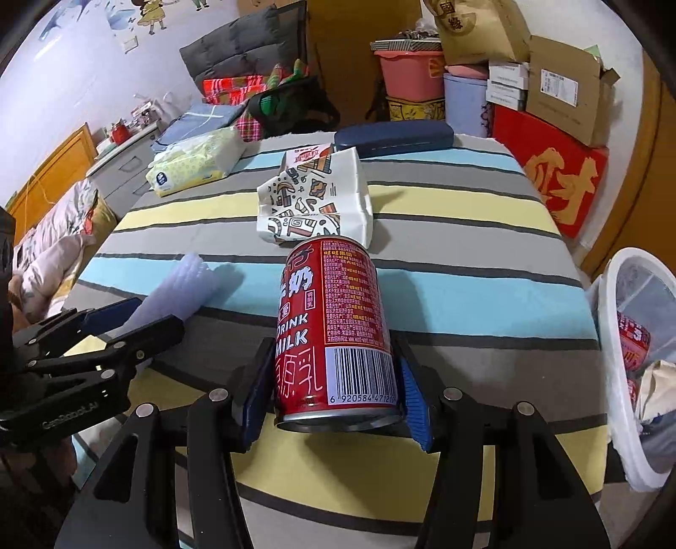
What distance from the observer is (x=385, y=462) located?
9.9cm

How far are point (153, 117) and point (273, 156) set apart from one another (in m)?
1.146

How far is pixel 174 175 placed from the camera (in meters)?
0.298

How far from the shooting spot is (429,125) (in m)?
0.265

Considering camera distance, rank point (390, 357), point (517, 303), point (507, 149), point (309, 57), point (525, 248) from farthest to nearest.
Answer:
point (309, 57)
point (507, 149)
point (525, 248)
point (517, 303)
point (390, 357)

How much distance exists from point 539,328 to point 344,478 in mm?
140

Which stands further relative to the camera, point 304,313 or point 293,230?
point 293,230

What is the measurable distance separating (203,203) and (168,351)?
0.635 ft

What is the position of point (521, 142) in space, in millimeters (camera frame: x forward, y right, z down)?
(558, 585, -425)

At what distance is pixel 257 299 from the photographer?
0.571ft

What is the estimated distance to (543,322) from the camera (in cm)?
12.2

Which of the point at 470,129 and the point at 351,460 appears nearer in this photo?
the point at 351,460

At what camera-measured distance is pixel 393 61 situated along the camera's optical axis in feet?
2.130

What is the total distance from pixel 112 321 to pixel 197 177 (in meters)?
0.237

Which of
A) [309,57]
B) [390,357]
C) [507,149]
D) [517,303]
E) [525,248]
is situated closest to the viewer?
[390,357]

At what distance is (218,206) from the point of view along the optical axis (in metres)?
0.266

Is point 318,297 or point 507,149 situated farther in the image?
point 507,149

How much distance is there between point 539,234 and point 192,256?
27.9 cm

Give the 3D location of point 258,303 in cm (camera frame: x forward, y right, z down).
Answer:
(17.2, -4.9, 1.5)

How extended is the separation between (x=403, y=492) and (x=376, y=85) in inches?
45.21

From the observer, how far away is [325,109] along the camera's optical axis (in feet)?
2.413

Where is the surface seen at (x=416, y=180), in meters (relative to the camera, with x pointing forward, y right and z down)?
(0.232, 0.084, -0.099)

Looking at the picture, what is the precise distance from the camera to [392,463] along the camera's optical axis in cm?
9.8
